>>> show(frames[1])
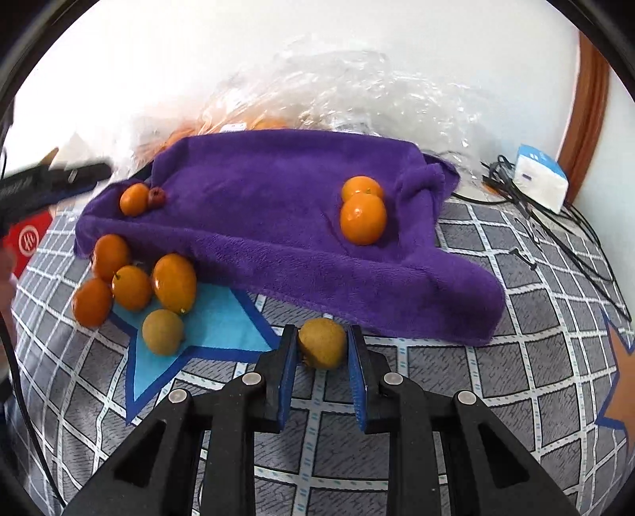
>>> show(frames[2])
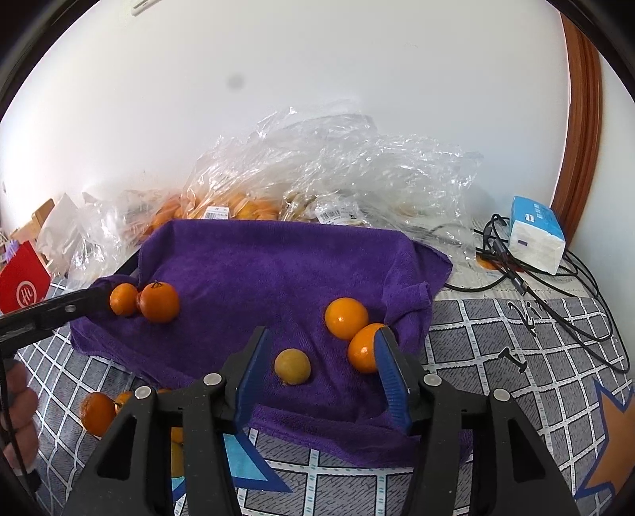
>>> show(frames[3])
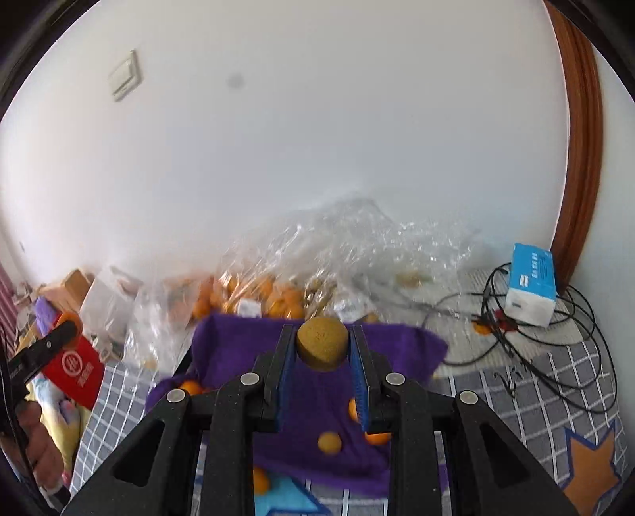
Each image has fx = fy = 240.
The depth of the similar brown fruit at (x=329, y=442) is 21.4 cm.
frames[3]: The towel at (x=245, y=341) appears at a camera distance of 37.4 cm.
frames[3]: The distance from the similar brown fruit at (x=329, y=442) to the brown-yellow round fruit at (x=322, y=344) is 18.4 cm.
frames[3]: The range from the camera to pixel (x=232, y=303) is 42.7 cm.
